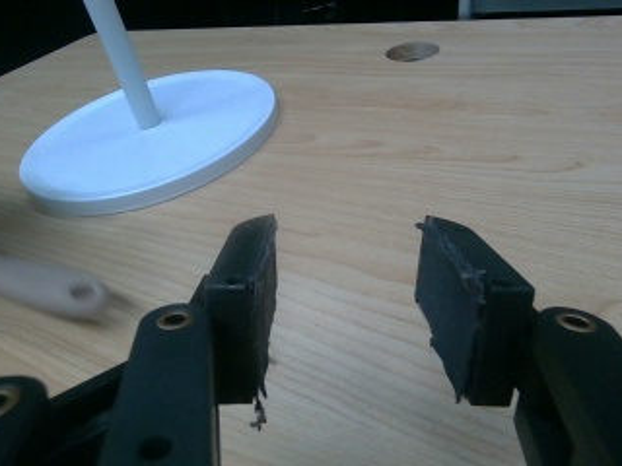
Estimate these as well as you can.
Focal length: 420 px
Q1. I'm trying to figure out if the spot at [558, 35] or the spot at [364, 146] is closer to the camera. Which? Reply in plain English.
A1. Should be the spot at [364, 146].

Q2. So how far away from us is the spot at [37, 224] in this picture? Reply in plain English.
A2. I'd say 28.3 cm.

Q3. How much extra depth does the spot at [362, 59] have over the spot at [298, 113]? Reply in plain English.
A3. Estimated 6.5 cm.

Q4. So how far away from us is the spot at [2, 148] in this picture? Reply in plain English.
A4. Roughly 38.9 cm from the viewpoint.

Q5. depth from camera for the spot at [164, 131]
Reply in plain English.
A5. It's roughly 33.4 cm from the lens.

Q6. What's the length of the vector from the spot at [37, 224] to the spot at [298, 113]? Reply in plain English.
A6. About 20.6 cm apart.

Q7. Estimate how far the spot at [164, 131] lies from the spot at [362, 59] in the physical scene. Reply in plain English.
A7. Approximately 20.2 cm.

